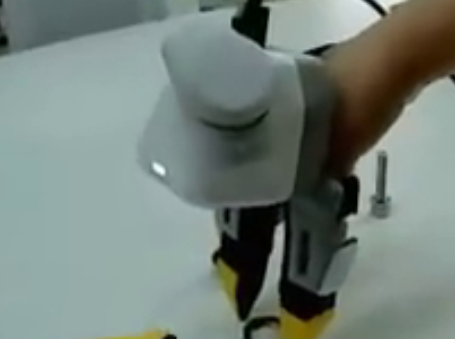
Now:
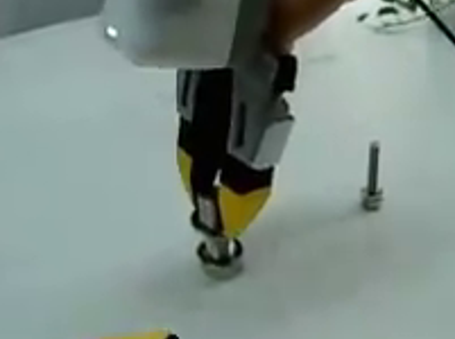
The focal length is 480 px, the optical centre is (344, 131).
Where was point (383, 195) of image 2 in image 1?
[391, 203]
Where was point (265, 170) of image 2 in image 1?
moved
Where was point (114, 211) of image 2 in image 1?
[131, 220]
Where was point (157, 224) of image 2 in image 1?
[173, 233]
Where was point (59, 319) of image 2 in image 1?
[79, 323]
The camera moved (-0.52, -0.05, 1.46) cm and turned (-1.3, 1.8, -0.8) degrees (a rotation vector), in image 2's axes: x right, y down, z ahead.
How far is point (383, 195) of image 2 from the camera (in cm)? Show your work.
Match in image 1: (391, 203)
Lens distortion: small
Corrected for the turn = (391, 203) rotated by (1.3, -1.8, 0.8) degrees = (375, 192)
Parallax in x = 375 - 383 = -8 px, too small to triangulate
Estimated depth ~ 43.0 cm
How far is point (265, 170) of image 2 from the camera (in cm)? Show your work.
Match in image 1: it moved, so can't triangulate
Estimated depth ~ 28.4 cm
